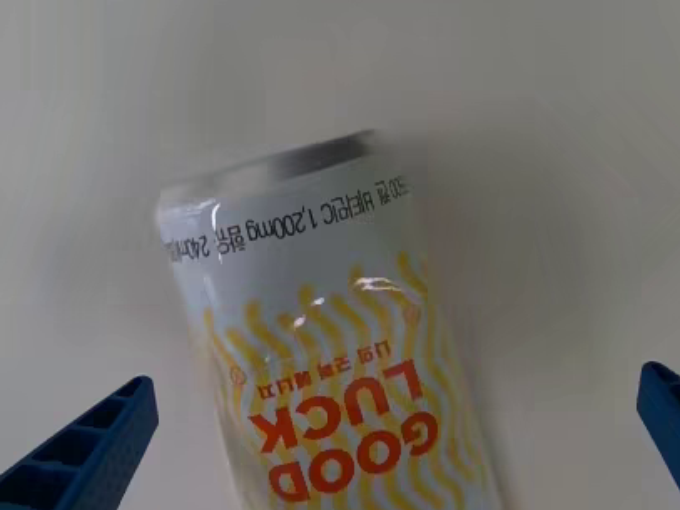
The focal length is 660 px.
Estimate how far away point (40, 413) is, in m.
0.17
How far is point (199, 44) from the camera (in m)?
0.16
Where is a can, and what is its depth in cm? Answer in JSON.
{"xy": [341, 448], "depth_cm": 12.1}
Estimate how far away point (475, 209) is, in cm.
16.9
